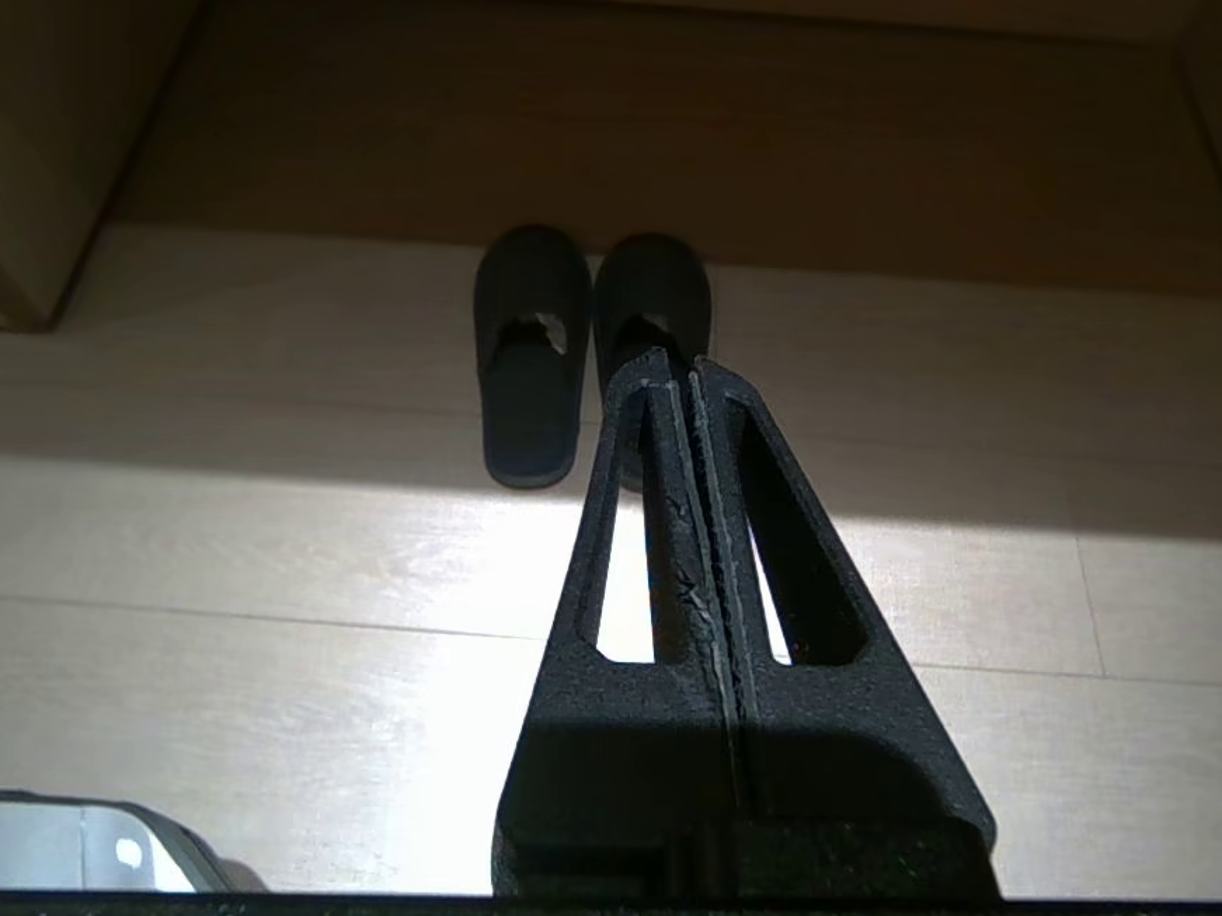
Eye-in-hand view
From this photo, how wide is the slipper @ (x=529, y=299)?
about 9.7 cm
